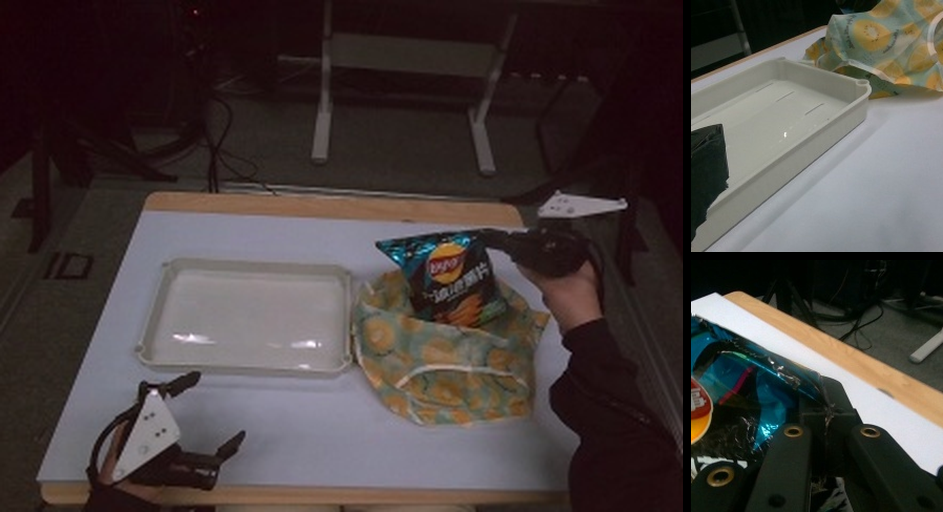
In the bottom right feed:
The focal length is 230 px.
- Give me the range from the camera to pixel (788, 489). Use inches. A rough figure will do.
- 2 inches
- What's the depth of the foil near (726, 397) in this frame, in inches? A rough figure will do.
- 4 inches
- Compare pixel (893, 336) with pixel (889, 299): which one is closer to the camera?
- pixel (893, 336)
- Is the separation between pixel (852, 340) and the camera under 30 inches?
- nope
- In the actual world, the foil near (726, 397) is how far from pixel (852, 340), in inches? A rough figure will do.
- 59 inches
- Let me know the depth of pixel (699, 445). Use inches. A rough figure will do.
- 4 inches
